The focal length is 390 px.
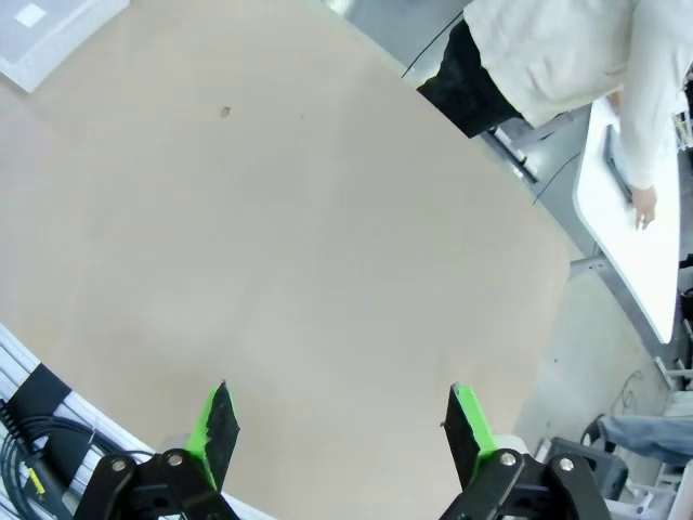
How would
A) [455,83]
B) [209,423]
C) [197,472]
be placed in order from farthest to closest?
1. [455,83]
2. [209,423]
3. [197,472]

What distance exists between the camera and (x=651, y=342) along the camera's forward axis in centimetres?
226.8

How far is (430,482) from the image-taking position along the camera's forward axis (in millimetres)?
456

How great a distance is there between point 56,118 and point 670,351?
147.38 inches

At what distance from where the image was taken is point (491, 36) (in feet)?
2.16

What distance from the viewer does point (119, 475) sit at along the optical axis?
78 mm

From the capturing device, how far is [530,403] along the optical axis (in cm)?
165.2

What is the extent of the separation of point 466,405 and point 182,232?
349 mm

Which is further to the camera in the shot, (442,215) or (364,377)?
(442,215)

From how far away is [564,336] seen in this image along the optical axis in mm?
1810

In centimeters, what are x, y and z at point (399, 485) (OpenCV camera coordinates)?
(6.3, 26.1, 43.9)

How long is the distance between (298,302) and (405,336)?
139 millimetres

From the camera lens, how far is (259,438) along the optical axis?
386mm

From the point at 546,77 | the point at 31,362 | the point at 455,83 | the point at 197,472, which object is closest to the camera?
the point at 197,472

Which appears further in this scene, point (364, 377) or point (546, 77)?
point (546, 77)

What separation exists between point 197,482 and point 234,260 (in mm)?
339

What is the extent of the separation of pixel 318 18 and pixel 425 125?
8.83 inches

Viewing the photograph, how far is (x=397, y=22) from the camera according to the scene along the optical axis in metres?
1.67

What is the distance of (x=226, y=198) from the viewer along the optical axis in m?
0.41

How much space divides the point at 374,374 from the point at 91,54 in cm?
52.8

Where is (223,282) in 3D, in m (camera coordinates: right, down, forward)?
(-0.129, 0.007, 0.396)

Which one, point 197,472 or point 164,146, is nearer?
point 197,472

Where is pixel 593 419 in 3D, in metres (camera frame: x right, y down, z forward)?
(1.421, 0.836, 1.864)
